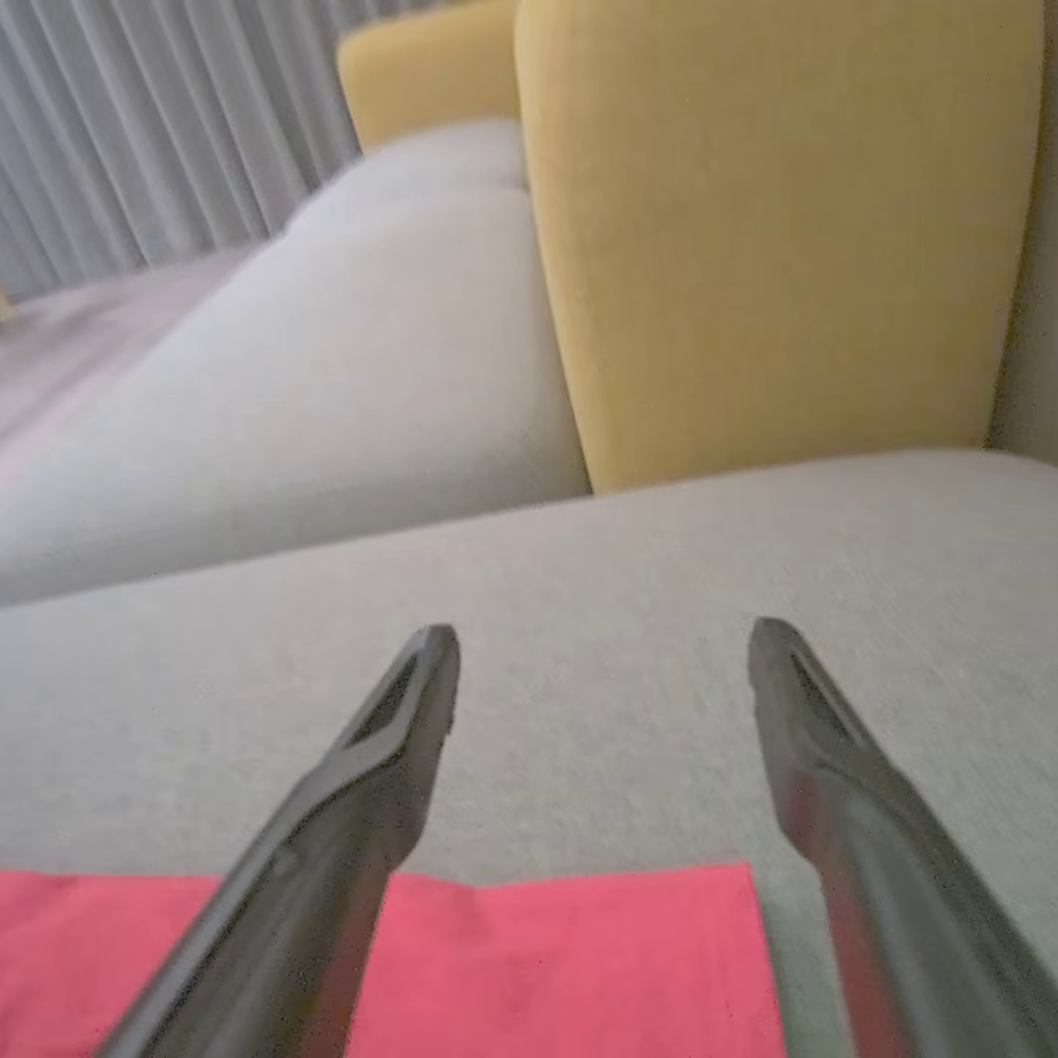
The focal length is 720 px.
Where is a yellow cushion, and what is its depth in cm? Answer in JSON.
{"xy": [785, 144], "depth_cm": 40.5}
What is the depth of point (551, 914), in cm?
21.6
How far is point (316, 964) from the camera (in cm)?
6.5
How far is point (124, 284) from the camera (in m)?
3.209
